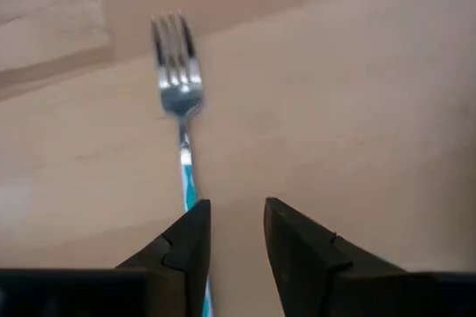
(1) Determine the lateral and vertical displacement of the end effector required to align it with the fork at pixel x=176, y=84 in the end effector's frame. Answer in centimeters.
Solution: 2.6 cm to the left; 4.1 cm up
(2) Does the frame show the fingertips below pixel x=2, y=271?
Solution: no
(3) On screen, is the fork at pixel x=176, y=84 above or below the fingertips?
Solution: above
